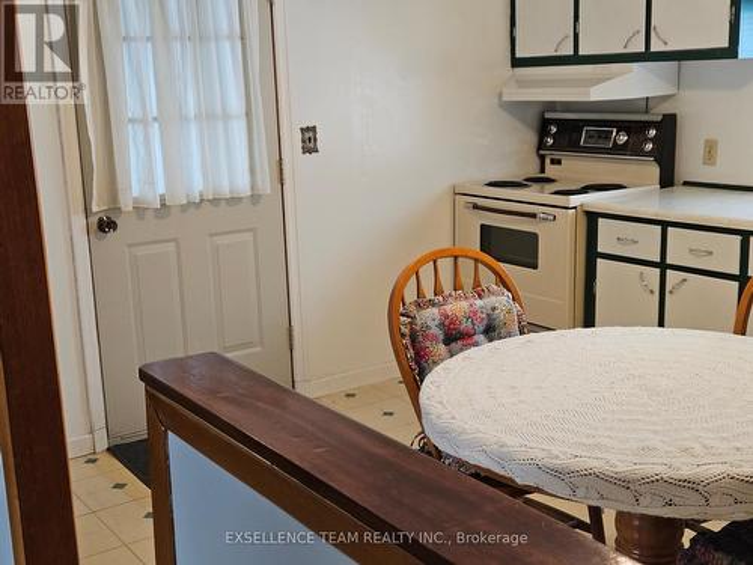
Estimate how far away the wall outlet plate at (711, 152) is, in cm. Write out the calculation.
Endpoints: (710, 138), (709, 166)
True size ≈ 12.7 cm
Apparent size = √((710 − 709)² + (166 − 138)²) = 28 px
Focal length ≈ 910 px
Depth = focal length × true size ÷ apparent size = 910 × 12.7 ÷ 28 = 412.8 cm
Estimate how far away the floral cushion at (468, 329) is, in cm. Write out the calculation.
Endpoints: (406, 354), (516, 301)
True size ≈ 33.5 cm
Apparent size = √((516 − 406)² + (354 − 301)²) = 122 px
Depth = focal length × true size ÷ apparent size = 910 × 33.5 ÷ 122 = 249.9 cm
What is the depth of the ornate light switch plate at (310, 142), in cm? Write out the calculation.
Endpoints: (307, 125), (310, 155)
True size ≈ 13.0 cm
Apparent size = √((310 − 307)² + (155 − 125)²) = 30 px
Depth = focal length × true size ÷ apparent size = 910 × 13.0 ÷ 30 = 394.3 cm
